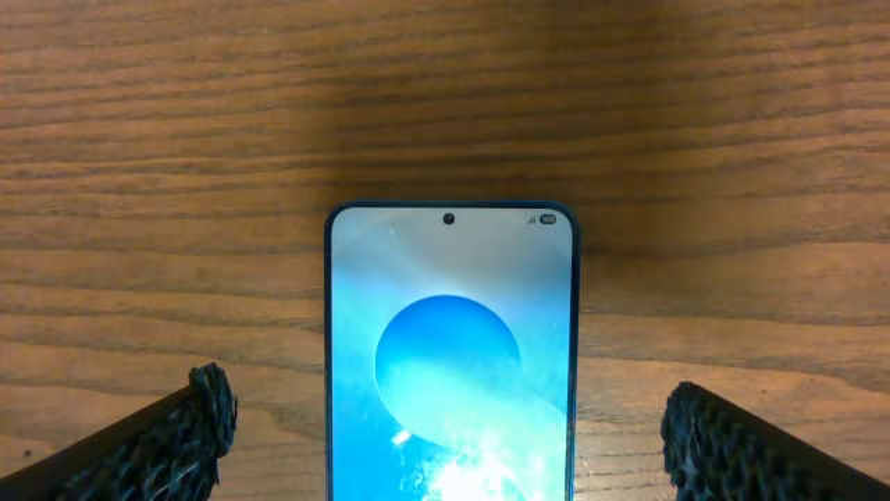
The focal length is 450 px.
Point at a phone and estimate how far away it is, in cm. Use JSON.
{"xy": [452, 273], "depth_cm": 13.1}
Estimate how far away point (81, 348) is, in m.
0.15
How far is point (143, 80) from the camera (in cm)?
14.7
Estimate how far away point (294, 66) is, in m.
0.14
